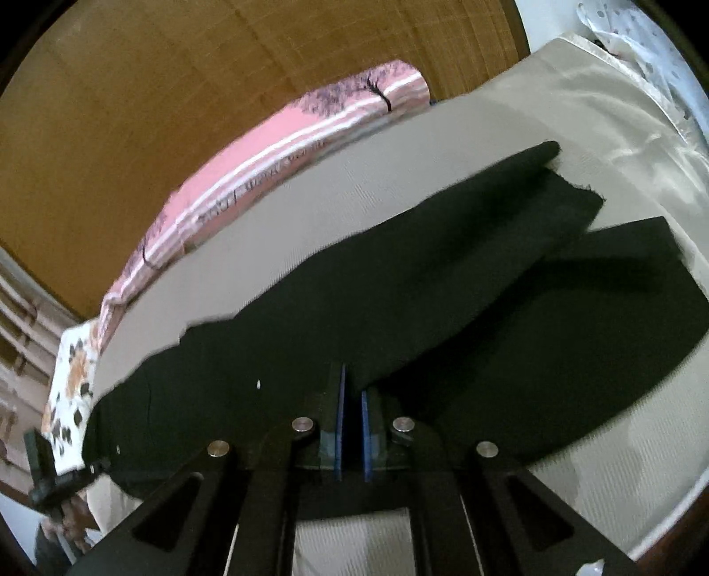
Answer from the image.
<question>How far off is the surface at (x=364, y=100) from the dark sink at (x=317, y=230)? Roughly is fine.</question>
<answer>I can't tell, because I don't see any dark sink.</answer>
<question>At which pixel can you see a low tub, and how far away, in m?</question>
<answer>I can't see the low tub here.</answer>
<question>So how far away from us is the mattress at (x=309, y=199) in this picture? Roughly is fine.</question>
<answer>The mattress at (x=309, y=199) sits about 0.36 m away.</answer>
